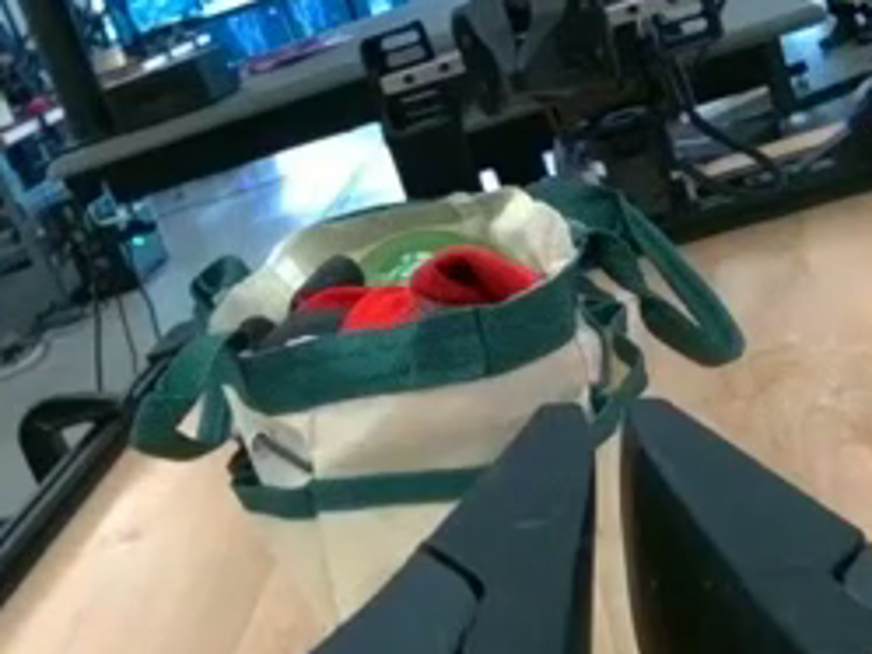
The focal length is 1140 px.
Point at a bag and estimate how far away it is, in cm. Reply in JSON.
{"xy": [372, 417], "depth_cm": 32.0}
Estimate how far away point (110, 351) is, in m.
4.08
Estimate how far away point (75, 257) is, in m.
4.68
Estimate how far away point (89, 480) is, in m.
0.68
